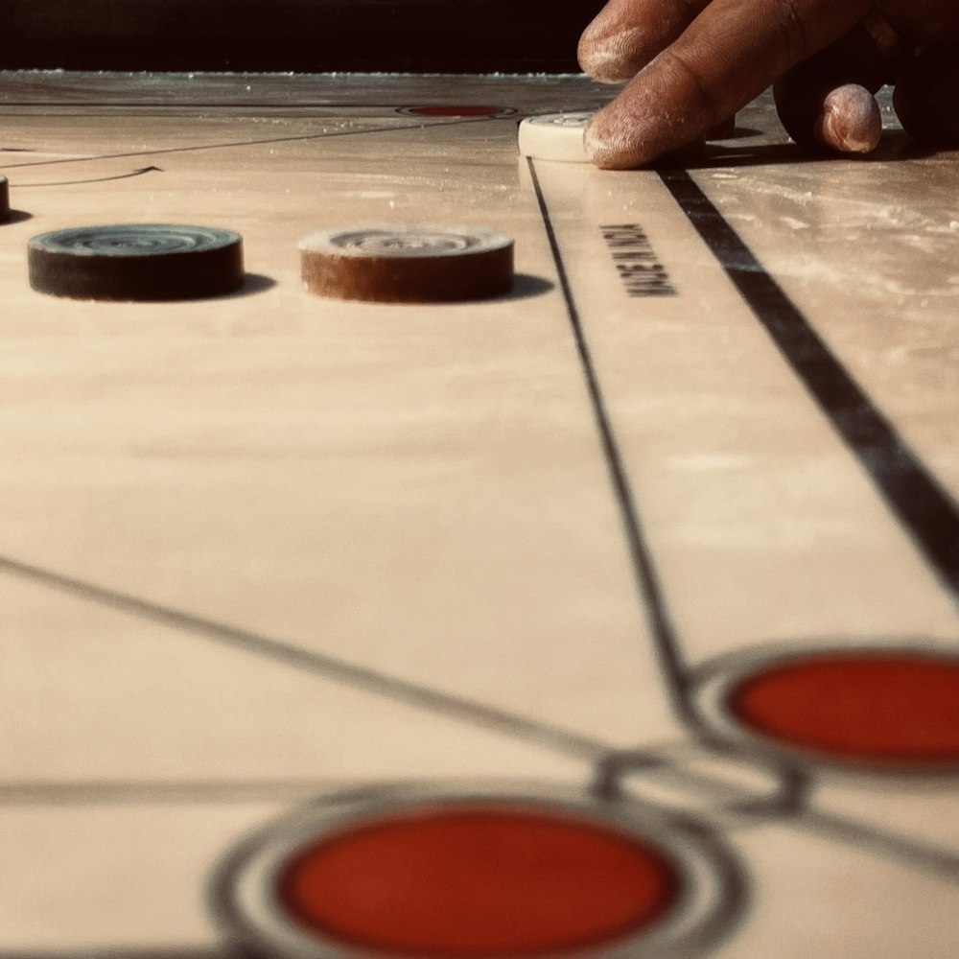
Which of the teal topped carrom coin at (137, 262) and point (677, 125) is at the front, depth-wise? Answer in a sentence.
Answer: Of the teal topped carrom coin at (137, 262) and point (677, 125), nearest the camera position is the teal topped carrom coin at (137, 262).
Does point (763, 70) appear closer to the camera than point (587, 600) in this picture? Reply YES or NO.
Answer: NO
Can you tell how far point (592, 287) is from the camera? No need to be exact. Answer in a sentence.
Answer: From the look of it, point (592, 287) is 0.40 metres from the camera.
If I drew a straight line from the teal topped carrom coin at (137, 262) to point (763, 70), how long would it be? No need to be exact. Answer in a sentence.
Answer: The teal topped carrom coin at (137, 262) and point (763, 70) sit about 0.17 metres from each other.
